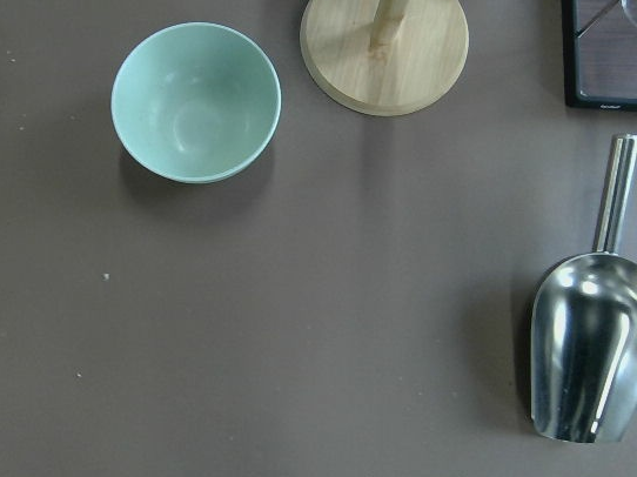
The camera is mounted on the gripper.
6 centimeters of clearance, enough for the green bowl?
Options: No | Yes
Answer: No
Taking depth into account, what's the distance between the wooden stand located at (384, 26) and the green bowl located at (196, 93)?
Options: 16.9 centimeters | 27.8 centimeters
Answer: 16.9 centimeters
distance from camera to the green bowl?
Options: 47.4 centimeters | 166.3 centimeters | 88.8 centimeters | 311.7 centimeters
Answer: 47.4 centimeters
